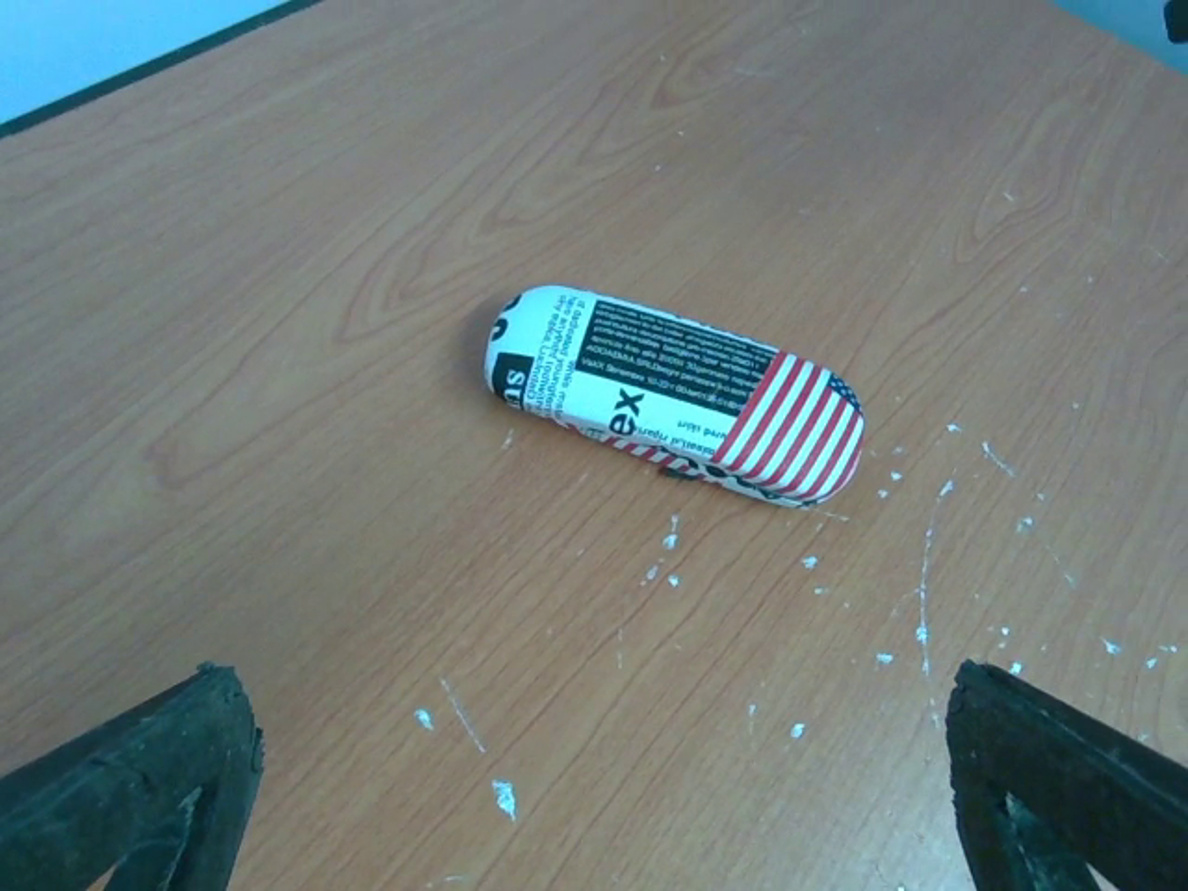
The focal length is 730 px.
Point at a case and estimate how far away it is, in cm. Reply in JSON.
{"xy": [676, 394], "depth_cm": 28.7}
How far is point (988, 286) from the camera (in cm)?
39.8
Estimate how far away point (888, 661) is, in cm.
28.6
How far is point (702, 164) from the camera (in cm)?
41.1
